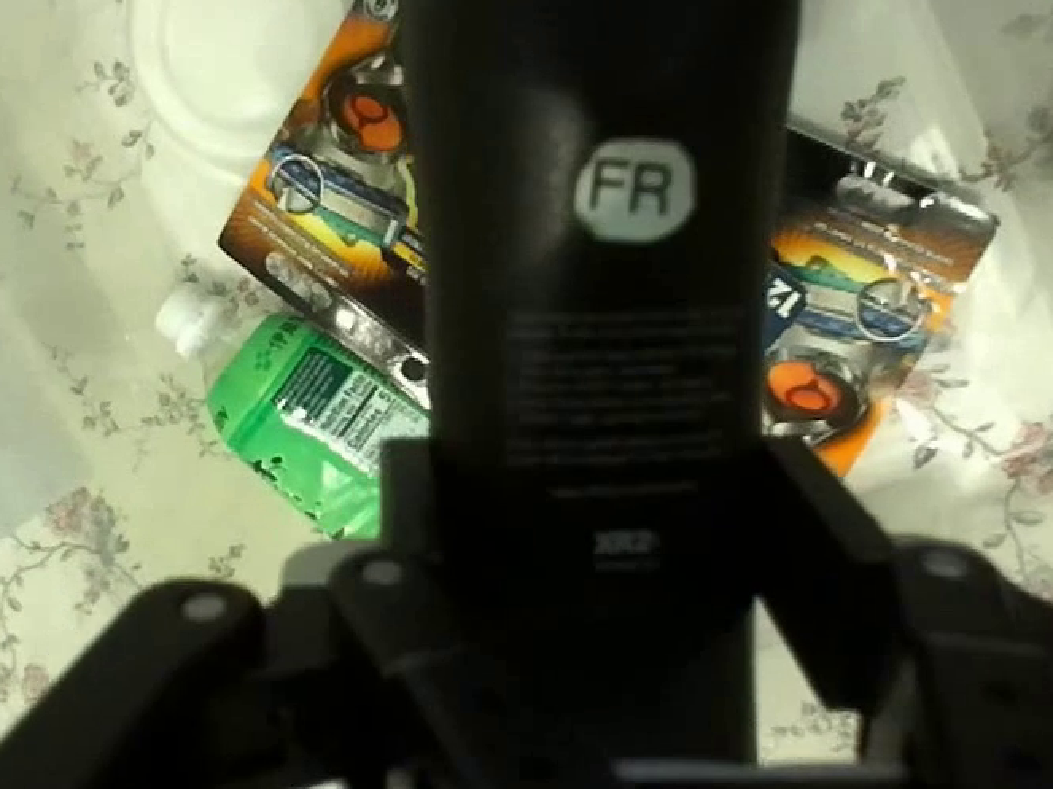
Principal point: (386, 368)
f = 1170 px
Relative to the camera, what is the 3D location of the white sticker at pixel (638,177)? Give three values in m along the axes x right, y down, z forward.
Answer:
(0.028, -0.022, 0.130)
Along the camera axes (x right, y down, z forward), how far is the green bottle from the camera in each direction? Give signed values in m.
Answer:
(-0.035, 0.015, 0.486)
